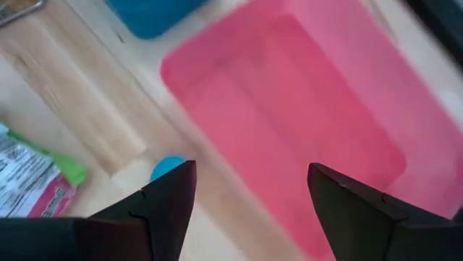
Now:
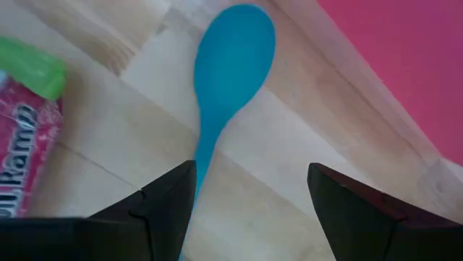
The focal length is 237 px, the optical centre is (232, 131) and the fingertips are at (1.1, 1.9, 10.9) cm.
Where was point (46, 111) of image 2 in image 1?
[69, 191]
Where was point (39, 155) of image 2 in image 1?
[59, 211]
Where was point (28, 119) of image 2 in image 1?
[60, 194]
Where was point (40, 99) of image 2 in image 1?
[69, 186]
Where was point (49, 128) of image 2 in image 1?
[68, 199]
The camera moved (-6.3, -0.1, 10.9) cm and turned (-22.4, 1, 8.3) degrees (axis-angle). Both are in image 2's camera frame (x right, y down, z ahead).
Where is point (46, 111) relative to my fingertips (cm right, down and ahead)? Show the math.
In image 1: (69, 191)
Lens distortion: small, but the point shifts too little to triangulate reliably
Depth ≈ 9.6 cm
Right of the camera = (x − centre x) × depth ÷ focal length = (46 − 232) × 9.6 ÷ 237 = -7.5 cm
Down from the camera = (y − centre y) × depth ÷ focal length = (111 − 131) × 9.6 ÷ 237 = -0.8 cm
From the fingertips = (right, down, depth) − fingertips = (-7.5, -0.8, 9.6) − (1.1, 1.9, 10.9) = (-8.6, -2.7, -1.3) cm
Would closing now pinch that exact spot? no
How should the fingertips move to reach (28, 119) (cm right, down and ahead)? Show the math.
In image 1: (60, 194)
Lens distortion: small
Without the rotation = (60, 194) rotated by (22.4, -1, -8.3) degrees = (65, 124)
Parallax in x = 65 − 28 = 37 px
Pixels from centre = 65 − 232 = -167 px
Depth = (focal length × move right − pixels from centre × move ahead) ÷ parallax = (237 × (-6.3) − (-167) × 10.9) ÷ 37 = (-1493.1 − (-1820.3)) ÷ 37 = 327.2 ÷ 37 = 8.8 cm
Right of the camera = (x − centre x) × depth ÷ focal length = (28 − 232) × 8.8 ÷ 237 = -7.6 cm
Down from the camera = (y − centre y) × depth ÷ focal length = (119 − 131) × 8.8 ÷ 237 = -0.4 cm
From the fingertips = (right, down, depth) − fingertips = (-7.6, -0.4, 8.8) − (1.1, 1.9, 10.9) = (-8.7, -2.3, -2.1) cm
Would closing now pinch that exact spot? no
